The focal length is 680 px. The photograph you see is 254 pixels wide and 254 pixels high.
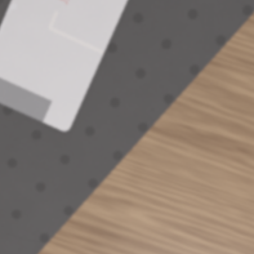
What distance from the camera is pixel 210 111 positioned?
1.221 ft

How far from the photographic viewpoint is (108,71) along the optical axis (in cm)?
36.3

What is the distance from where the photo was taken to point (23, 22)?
1.163 ft

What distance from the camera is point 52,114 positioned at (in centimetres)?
36.1
